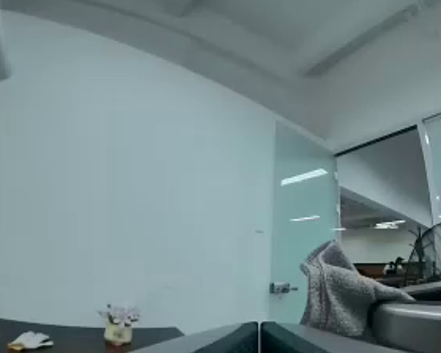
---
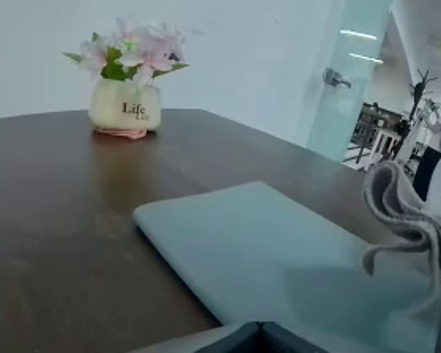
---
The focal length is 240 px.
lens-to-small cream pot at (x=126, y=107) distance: 1.3 ft.
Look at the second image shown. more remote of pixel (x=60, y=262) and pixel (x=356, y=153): Pixel (x=356, y=153).
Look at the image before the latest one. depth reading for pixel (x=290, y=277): 5.9 ft.
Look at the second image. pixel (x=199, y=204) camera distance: 0.7 ft.
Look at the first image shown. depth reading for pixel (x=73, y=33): 5.0 ft.
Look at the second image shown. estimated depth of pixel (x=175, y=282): 0.5 ft.
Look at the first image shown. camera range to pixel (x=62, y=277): 3.7 ft.
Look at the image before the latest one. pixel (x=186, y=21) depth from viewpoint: 7.4 ft.
